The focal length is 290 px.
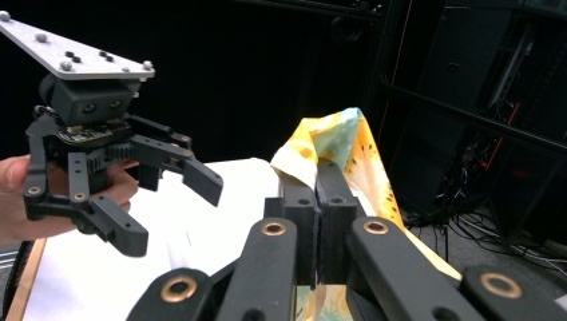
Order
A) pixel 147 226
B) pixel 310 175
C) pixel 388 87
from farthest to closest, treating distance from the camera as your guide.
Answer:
pixel 388 87
pixel 147 226
pixel 310 175

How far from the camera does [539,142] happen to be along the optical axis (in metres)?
0.861

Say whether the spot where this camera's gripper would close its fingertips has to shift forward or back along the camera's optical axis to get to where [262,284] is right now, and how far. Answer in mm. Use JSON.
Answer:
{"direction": "back", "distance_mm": 59}

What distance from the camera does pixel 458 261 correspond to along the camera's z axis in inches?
56.78

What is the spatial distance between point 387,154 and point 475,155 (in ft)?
2.112

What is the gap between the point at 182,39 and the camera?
42.52 inches

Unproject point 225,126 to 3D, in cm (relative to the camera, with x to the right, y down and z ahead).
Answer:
(-26.0, -15.3, 131.4)

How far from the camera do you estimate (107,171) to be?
24.7cm

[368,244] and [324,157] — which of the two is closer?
[368,244]

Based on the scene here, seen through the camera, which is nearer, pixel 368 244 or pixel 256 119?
pixel 368 244

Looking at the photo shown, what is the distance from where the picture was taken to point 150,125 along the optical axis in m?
0.250

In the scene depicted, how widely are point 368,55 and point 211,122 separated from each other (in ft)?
2.587

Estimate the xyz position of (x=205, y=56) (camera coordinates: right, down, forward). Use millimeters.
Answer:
(-307, -408, 1144)

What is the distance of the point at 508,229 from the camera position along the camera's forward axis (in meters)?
1.431

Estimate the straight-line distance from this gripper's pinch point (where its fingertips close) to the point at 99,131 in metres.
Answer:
0.185

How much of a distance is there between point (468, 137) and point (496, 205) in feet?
1.411

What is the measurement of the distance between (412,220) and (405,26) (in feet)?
3.397

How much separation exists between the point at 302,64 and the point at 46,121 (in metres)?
1.225

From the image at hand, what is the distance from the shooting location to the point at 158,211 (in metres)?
0.481

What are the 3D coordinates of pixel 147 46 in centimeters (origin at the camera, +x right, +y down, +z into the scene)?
(-48.8, -41.2, 104.4)

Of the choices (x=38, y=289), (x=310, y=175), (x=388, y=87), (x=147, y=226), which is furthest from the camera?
(x=388, y=87)

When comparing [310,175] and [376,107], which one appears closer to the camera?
[310,175]

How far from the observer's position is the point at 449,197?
1.699 metres

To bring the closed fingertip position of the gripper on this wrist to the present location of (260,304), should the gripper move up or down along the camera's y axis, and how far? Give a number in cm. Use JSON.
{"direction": "down", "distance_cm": 1.8}

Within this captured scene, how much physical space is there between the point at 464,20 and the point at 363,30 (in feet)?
1.419

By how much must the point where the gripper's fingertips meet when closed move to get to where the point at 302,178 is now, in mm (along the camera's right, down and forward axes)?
(-2, -1, -18)

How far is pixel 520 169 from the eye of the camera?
1.514 metres
